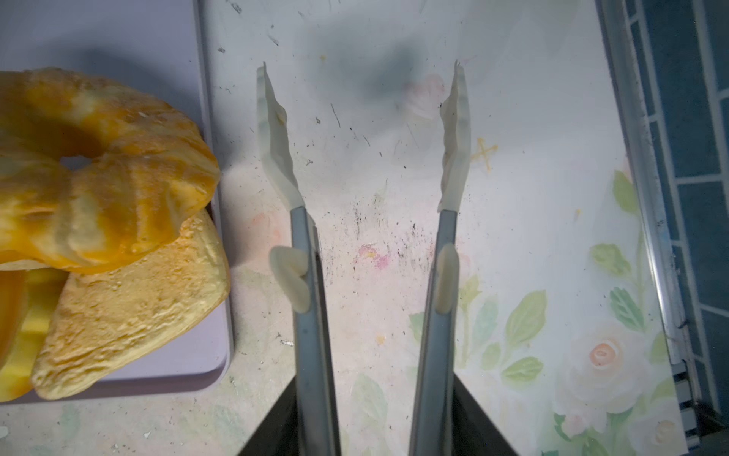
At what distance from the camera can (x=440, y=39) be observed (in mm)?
209

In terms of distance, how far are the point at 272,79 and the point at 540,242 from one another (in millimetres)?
260

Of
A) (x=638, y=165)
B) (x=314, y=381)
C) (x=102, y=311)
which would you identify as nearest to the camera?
(x=314, y=381)

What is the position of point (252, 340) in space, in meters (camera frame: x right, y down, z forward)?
(-0.104, 0.083, 0.225)

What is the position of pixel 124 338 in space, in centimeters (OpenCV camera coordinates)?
(-15.6, 5.8, 16.2)

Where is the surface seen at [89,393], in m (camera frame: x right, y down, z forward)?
(-0.240, 0.122, 0.218)

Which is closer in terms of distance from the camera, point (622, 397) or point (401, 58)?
point (401, 58)

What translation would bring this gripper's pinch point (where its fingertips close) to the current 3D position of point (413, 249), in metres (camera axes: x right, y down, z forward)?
(0.038, -0.042, 0.128)

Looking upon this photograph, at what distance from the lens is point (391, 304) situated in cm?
22.6

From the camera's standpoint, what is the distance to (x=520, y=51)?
8.36 inches

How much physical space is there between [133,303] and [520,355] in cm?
30.3

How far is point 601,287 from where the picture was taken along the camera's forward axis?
0.231m

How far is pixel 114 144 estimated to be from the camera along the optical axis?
149mm

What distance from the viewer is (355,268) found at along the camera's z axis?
22.3cm

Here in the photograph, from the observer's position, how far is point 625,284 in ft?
0.758

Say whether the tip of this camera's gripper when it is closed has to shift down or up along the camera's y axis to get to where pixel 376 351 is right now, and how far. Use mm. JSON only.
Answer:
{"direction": "down", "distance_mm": 43}

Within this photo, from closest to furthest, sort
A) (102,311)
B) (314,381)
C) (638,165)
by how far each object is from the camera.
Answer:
(314,381) < (102,311) < (638,165)

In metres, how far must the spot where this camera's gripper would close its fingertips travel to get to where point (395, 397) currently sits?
0.164

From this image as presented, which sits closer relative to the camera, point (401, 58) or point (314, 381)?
point (314, 381)

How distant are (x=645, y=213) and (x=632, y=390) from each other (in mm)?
154

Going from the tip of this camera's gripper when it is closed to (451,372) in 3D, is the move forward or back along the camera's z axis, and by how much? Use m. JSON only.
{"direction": "back", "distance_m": 0.021}

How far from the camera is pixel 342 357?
22.9 cm

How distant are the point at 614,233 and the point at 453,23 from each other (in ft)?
0.716

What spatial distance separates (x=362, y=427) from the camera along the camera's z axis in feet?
0.769

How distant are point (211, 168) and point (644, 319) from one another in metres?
0.382

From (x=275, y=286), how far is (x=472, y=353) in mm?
184
